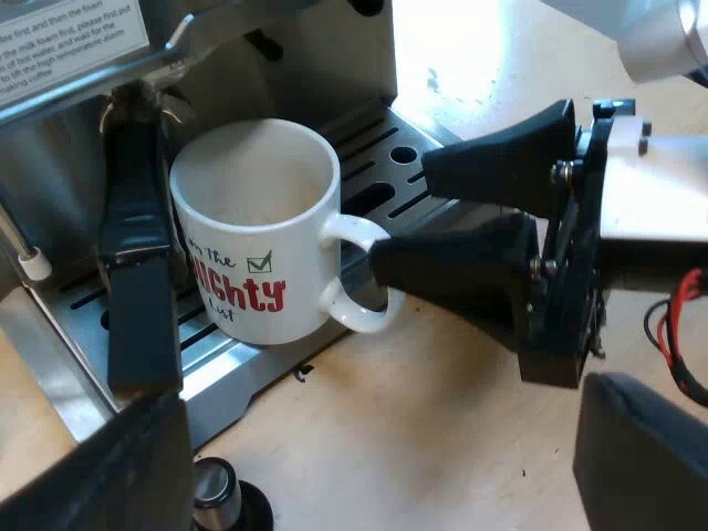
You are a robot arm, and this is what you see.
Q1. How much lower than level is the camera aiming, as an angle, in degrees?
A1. 50°

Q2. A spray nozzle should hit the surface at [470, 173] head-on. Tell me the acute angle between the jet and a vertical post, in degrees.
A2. 86°

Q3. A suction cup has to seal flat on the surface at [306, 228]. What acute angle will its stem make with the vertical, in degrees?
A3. 89°

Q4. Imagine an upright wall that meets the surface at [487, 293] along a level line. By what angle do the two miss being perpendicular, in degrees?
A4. 84°

